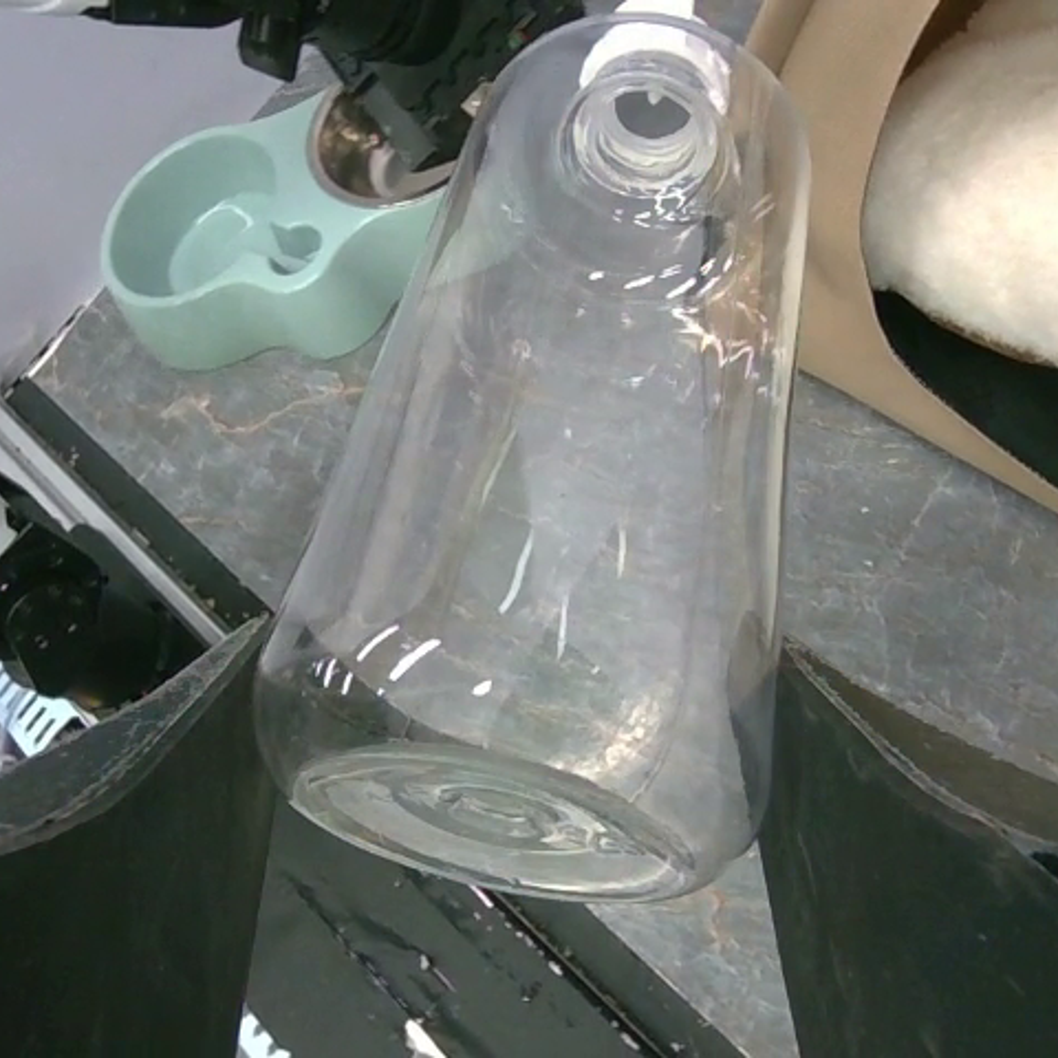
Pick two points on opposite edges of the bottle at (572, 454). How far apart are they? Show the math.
True span ≈ 6.6 cm
Opposite edges: (347, 438), (782, 469)
Apparent span = √((782 − 347)² + (469 − 438)²) = 436 px
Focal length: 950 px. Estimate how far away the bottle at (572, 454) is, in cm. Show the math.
Depth = focal length × true span ÷ apparent span = 950 × 6.6 ÷ 436 = 14.4 cm
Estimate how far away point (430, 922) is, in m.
0.431
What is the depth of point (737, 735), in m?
0.121
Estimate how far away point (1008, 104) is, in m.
0.364
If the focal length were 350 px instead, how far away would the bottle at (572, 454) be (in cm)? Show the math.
Depth = focal length × true span ÷ apparent span = 350 × 6.6 ÷ 436 = 5.3 cm
